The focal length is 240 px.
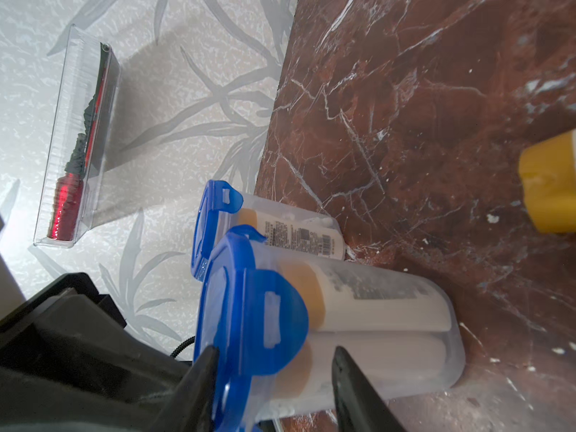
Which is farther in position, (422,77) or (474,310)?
(422,77)

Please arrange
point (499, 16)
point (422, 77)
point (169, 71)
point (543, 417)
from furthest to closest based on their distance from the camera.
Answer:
point (169, 71)
point (422, 77)
point (499, 16)
point (543, 417)

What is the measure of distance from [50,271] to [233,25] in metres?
0.671

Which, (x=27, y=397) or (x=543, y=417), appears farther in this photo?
(x=543, y=417)

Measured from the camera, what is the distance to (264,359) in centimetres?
8.6

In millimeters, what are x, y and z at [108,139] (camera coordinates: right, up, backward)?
(-391, 156, -504)

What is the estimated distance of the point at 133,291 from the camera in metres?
0.588

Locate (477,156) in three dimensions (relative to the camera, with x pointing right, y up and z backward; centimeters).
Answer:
(12.3, 3.6, -16.7)

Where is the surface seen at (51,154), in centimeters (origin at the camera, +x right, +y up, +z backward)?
(-40.3, 9.7, -38.7)

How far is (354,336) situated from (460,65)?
0.196 meters

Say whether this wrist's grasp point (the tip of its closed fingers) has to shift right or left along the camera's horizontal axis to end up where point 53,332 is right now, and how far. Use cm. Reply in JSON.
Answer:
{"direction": "left", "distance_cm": 10.1}

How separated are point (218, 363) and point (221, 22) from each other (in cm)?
66.4

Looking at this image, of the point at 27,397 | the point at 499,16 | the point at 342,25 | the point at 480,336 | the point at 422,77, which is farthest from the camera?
the point at 342,25

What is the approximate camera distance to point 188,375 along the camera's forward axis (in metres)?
0.076

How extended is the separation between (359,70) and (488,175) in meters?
0.200

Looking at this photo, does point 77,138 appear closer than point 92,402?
No

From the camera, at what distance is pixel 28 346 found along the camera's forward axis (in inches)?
3.94

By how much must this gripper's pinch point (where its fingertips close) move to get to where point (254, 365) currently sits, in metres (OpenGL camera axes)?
(-0.006, 0.002, 0.010)

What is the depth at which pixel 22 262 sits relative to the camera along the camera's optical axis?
1.592 feet

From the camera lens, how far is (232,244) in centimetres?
10.6

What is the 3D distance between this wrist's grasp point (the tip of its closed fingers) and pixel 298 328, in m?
0.014

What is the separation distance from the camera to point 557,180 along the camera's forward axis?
115 mm

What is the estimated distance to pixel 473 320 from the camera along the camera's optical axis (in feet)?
0.500

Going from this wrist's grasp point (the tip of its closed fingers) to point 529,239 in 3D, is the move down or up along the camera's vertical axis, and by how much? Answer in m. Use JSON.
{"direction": "up", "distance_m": 0.039}

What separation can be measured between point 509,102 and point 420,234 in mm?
92

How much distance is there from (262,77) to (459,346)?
627mm

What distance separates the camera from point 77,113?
398 mm
